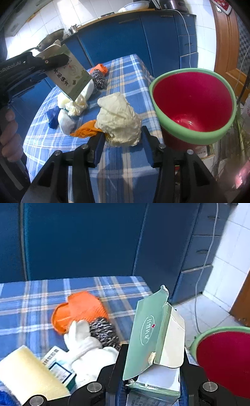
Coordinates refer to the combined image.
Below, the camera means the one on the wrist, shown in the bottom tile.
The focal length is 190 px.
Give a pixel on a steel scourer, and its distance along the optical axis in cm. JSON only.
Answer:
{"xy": [104, 331], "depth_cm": 24.8}

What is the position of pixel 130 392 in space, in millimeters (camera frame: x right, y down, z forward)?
(1, 42, 86)

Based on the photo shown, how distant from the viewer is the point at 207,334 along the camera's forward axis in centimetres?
37.3

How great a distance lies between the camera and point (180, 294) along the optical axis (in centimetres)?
126.6

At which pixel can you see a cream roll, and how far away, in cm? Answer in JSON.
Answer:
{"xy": [30, 375], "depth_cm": 18.2}

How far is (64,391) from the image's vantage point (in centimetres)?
18.4

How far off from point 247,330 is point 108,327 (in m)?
0.328

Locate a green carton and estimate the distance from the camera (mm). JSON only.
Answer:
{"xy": [155, 361], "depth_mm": 78}

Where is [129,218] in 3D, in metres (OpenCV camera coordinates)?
(0.009, -0.326, 0.686)

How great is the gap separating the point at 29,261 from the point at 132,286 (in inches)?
14.29

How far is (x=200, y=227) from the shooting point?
98.4 cm

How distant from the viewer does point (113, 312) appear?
34.2 centimetres

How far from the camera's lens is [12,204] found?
1.376 feet

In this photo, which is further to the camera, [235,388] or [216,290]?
[216,290]

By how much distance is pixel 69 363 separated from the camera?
0.204m

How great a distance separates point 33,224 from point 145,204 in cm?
42.6

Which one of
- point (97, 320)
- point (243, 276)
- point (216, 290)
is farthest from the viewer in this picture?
point (216, 290)

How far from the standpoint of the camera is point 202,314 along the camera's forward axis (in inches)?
50.83

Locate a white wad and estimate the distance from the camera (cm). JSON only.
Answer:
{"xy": [86, 352], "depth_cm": 20.6}

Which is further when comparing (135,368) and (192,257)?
(192,257)

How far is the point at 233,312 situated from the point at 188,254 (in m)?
0.601

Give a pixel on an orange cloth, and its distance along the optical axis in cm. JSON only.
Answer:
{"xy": [78, 311], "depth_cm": 28.1}

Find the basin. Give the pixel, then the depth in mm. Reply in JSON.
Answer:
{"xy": [243, 365], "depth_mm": 400}
